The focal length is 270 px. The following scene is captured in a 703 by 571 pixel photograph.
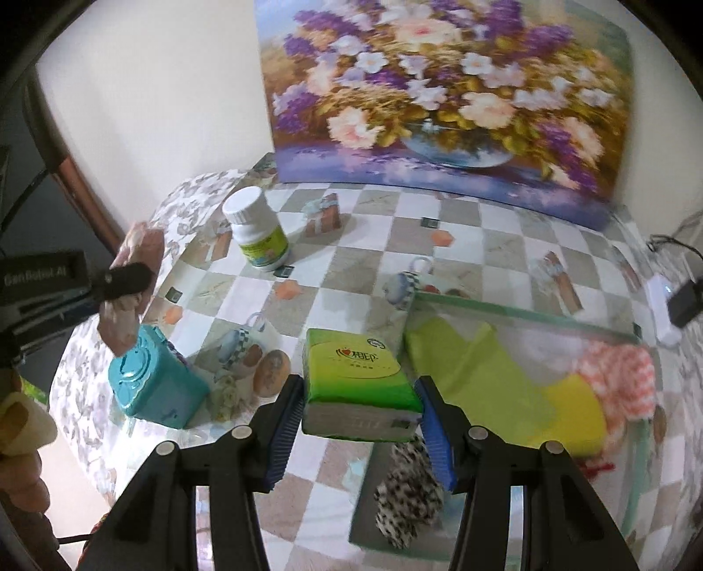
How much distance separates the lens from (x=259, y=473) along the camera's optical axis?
0.200 ft

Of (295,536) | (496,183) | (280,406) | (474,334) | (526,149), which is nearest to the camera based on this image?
(280,406)

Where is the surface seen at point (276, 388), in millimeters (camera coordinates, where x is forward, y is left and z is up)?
(252, 79, -79)

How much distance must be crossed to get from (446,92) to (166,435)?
56.6cm

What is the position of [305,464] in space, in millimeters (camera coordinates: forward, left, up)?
(210, 45, -138)

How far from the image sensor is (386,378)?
107 millimetres

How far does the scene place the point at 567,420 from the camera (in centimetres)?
14.4

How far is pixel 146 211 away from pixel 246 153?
0.645 metres

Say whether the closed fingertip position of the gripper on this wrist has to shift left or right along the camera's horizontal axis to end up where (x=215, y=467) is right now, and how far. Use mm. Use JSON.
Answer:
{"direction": "left", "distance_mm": 39}

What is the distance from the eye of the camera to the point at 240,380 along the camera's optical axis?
0.857 ft

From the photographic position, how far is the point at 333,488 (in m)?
0.196

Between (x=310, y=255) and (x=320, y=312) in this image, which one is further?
(x=310, y=255)

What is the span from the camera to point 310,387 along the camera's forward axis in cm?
9.3

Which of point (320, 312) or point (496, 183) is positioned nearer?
point (320, 312)

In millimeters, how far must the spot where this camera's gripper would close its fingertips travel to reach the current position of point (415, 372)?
118

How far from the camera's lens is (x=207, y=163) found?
549 millimetres

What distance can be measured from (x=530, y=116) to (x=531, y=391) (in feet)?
1.173

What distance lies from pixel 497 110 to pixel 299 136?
1.031 feet

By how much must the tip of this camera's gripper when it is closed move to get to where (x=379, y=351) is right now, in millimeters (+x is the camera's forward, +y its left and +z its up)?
(3, -11, 16)

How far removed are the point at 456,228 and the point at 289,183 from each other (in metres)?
0.311

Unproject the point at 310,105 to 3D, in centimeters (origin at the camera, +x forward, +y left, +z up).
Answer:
(33.3, 7.2, 32.3)

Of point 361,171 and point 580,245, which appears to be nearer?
point 580,245

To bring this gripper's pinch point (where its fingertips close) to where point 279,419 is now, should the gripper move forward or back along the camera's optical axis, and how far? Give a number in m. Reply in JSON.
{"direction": "back", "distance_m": 0.049}

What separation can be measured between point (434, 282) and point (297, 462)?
0.234 meters

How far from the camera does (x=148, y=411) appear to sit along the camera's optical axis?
179 millimetres

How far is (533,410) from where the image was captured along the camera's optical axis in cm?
16.3

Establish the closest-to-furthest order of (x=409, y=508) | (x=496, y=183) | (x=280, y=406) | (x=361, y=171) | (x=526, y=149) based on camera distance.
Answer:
1. (x=280, y=406)
2. (x=409, y=508)
3. (x=526, y=149)
4. (x=496, y=183)
5. (x=361, y=171)
